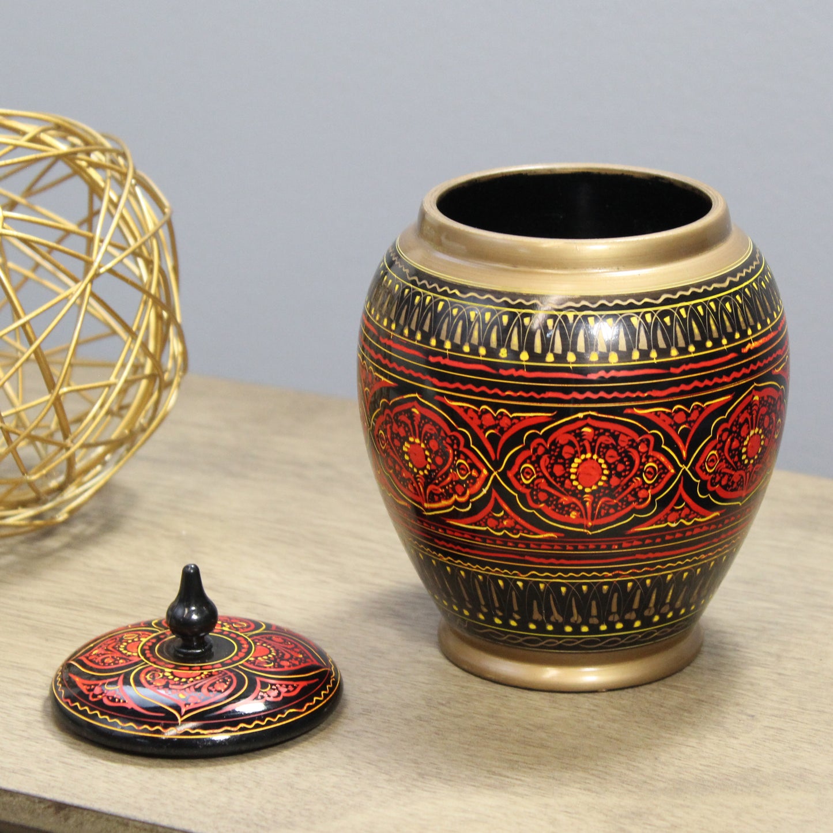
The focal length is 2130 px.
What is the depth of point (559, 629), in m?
0.649
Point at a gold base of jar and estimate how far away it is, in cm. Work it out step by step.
Pixel: (569, 662)
Opposite edges: (441, 649), (689, 662)
Apparent span = sqrt((689 - 441)^2 + (662 - 649)^2) = 248 px
True span: about 7.8 cm
Depth = focal length * true span / apparent span = 2130 * 7.8 / 248 = 67.0 cm
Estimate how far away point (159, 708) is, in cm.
62.2
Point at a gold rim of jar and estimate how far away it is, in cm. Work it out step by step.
Pixel: (575, 254)
Opposite edges: (397, 244), (750, 247)
Apparent span = sqrt((750 - 397)^2 + (247 - 244)^2) = 353 px
True span: about 10.3 cm
Depth = focal length * true span / apparent span = 2130 * 10.3 / 353 = 62.2 cm
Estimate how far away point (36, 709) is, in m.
0.657
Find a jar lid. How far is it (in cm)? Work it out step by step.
Pixel: (195, 681)
Opposite edges: (52, 686), (340, 677)
Apparent span = sqrt((340 - 52)^2 + (686 - 677)^2) = 288 px
True span: about 8.6 cm
Depth = focal length * true span / apparent span = 2130 * 8.6 / 288 = 63.6 cm
